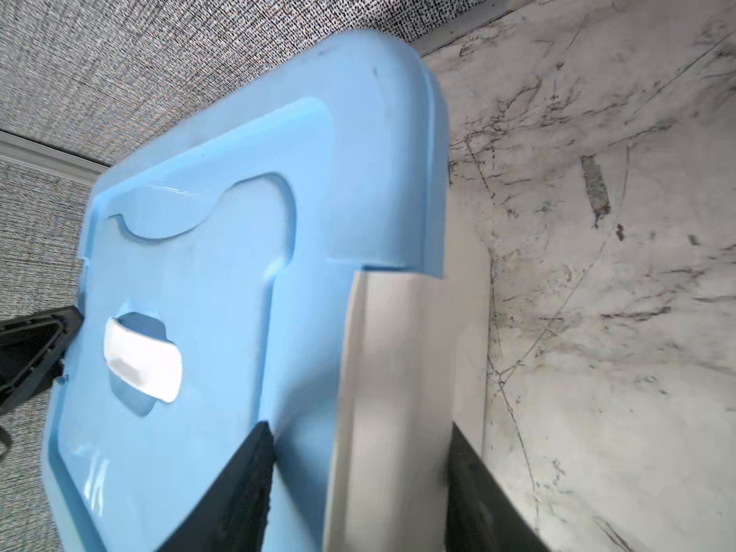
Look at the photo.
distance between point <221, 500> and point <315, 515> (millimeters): 28
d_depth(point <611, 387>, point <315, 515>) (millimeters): 110
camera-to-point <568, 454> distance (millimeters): 200
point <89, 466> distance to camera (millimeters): 196
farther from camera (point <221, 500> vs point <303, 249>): point <303, 249>
